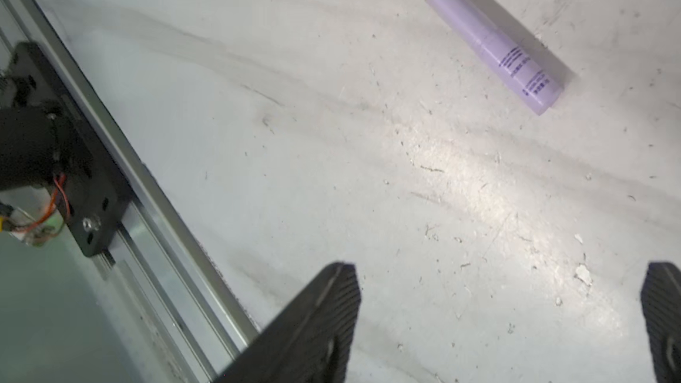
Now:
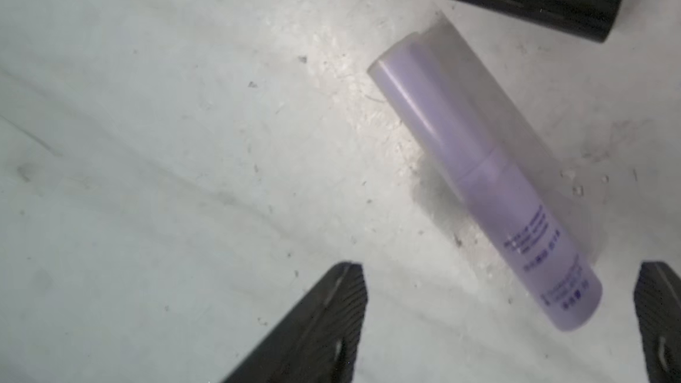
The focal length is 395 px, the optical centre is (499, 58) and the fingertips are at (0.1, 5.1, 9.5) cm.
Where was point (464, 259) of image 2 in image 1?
[491, 106]
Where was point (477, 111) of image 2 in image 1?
[479, 7]
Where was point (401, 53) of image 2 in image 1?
out of view
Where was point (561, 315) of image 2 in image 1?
[535, 100]
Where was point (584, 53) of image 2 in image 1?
out of view
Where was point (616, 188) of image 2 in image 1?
[564, 37]
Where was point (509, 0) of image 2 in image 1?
out of view
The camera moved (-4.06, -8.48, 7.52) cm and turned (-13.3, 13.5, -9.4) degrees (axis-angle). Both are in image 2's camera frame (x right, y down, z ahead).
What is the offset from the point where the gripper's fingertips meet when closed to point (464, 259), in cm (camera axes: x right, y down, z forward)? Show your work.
Same point in image 1: (491, 106)
Lens distortion: small
Corrected for the turn = (491, 106) rotated by (13.3, -13.5, 9.4) degrees = (395, 4)
Disparity in y = 4 - 259 = -255 px
Pixels from centre = 4 - 58 = -54 px
Depth = (focal length * move down - pixels from centre * move ahead) / disparity = (395 * (-8.48) - (-54) * 7.52) / (-255) = (-3349.6 - (-406.08)) / (-255) = -2943.52 / (-255) = 11.5 cm
Right of the camera ≈ -1.0 cm
Down from the camera ≈ 5.4 cm
From the fingertips = (right, down, depth) - fingertips = (-1.0, 5.4, 11.5) - (0.1, 5.1, 9.5) = (-1.1, 0.3, 2.0) cm
Would closing now pinch that exact spot? no
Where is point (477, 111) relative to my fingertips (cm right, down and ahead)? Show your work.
Same point in image 1: (479, 7)
Lens distortion: small
Corrected for the turn = (479, 7) rotated by (13.3, -13.5, 9.4) degrees = (396, -106)
Disparity in y = -106 - 111 = -217 px
Pixels from centre = -106 - 58 = -164 px
Depth = (focal length * move down - pixels from centre * move ahead) / disparity = (395 * (-8.48) - (-164) * 7.52) / (-217) = (-3349.6 - (-1233.28)) / (-217) = -2116.32 / (-217) = 9.8 cm
Right of the camera = (x - centre x) * depth / focal length = (477 - 499) * 9.8 / 395 = -0.5 cm
Down from the camera = (y - centre y) * depth / focal length = (111 - 58) * 9.8 / 395 = 1.3 cm
From the fingertips = (right, down, depth) - fingertips = (-0.5, 1.3, 9.8) - (0.1, 5.1, 9.5) = (-0.6, -3.8, 0.3) cm
Would closing now pinch that exact spot? no
